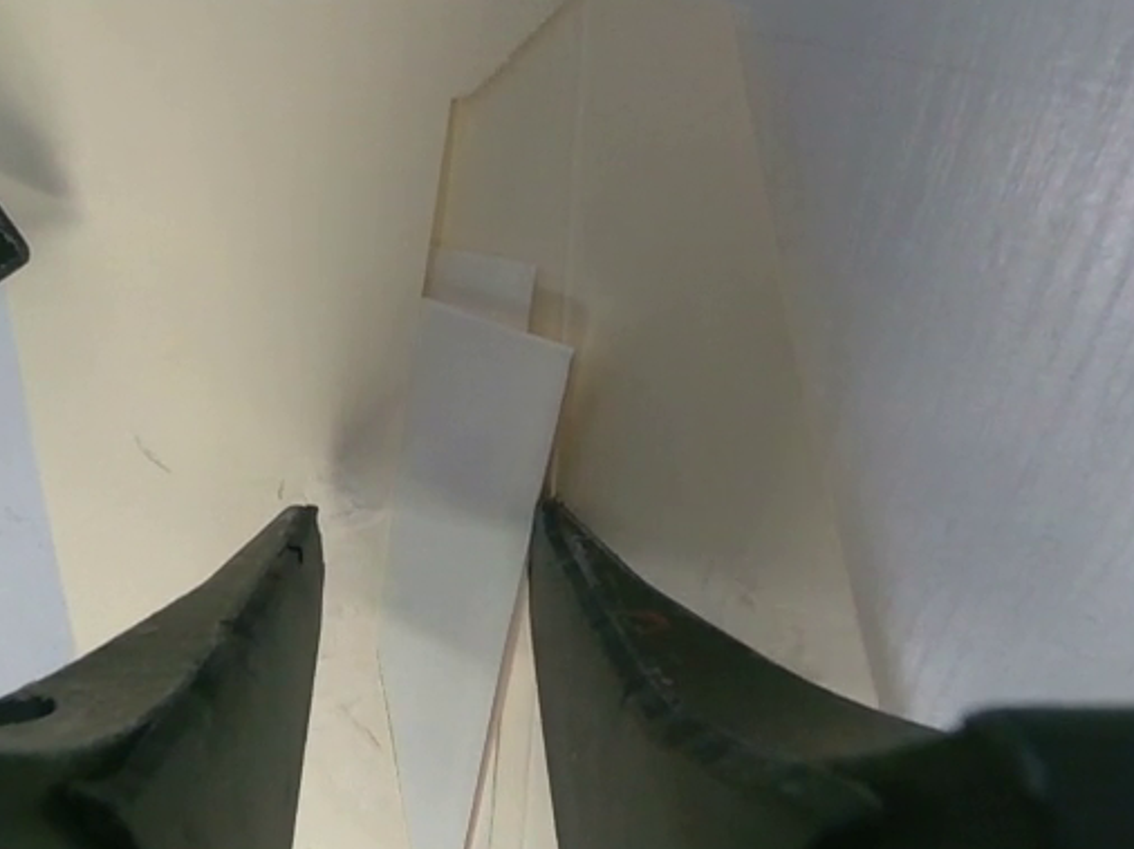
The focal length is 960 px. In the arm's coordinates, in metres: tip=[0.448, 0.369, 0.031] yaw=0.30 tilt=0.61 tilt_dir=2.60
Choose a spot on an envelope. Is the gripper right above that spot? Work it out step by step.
Envelope: at (254, 131)
Going straight down, the gripper lands at: (436, 501)
Offset right in the picture ≈ -0.030 m
Offset up in the picture ≈ 0.056 m
Picture right, in the arm's axes = (cos(yaw), sin(yaw)) = (cos(0.30), sin(0.30)) = (0.955, 0.296)
Picture up, in the arm's axes = (-sin(yaw), cos(yaw)) = (-0.296, 0.955)
Move = offset right × picture right + offset up × picture up = -0.030 × (0.955, 0.296) + 0.056 × (-0.296, 0.955) = (-0.045, 0.045) m
Target = tip + move = (0.448, 0.369) + (-0.045, 0.045) = (0.403, 0.414) m
Length of the move = √((-0.045)² + 0.045²) = 0.064 m
Lined up (within 0.02 m)? 0.064 ≥ 0.02, so no
